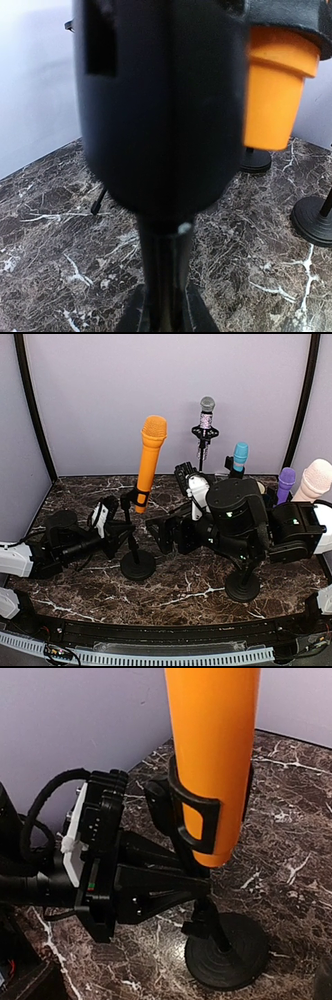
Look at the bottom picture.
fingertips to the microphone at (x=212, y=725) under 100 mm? yes
